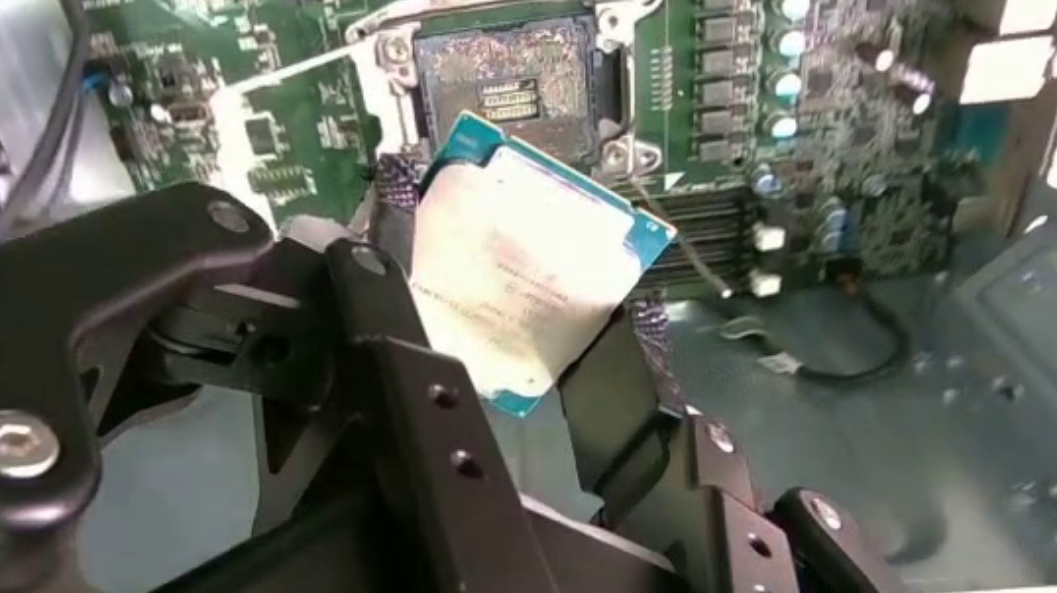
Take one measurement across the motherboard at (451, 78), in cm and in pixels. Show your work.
Actual size: about 30.3 cm
Opposite edges: (97, 78), (1048, 78)
Apparent size = 1048 - 97 = 951 px
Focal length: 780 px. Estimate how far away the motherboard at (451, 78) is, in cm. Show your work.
Distance = focal length * actual size / apparent size = 780 * 30.3 / 951 = 24.9 cm
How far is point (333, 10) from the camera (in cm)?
25.4
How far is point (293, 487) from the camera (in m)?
0.10
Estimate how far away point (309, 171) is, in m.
0.29
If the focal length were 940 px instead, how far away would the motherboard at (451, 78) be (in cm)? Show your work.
Distance = focal length * actual size / apparent size = 940 * 30.3 / 951 = 29.9 cm
